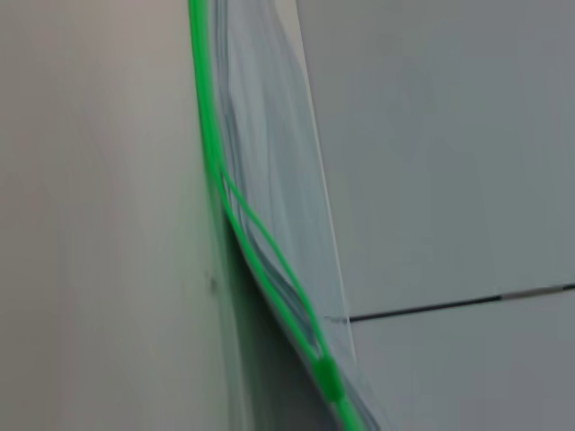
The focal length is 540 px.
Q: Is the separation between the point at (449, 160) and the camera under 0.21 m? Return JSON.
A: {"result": false}
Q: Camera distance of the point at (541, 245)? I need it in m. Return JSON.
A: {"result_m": 0.392}
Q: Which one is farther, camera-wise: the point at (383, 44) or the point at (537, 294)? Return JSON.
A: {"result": "point at (383, 44)"}
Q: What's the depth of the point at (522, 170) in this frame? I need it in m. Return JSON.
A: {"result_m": 0.404}
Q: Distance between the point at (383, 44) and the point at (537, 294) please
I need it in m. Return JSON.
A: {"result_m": 0.233}
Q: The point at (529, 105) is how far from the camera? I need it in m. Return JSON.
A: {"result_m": 0.415}
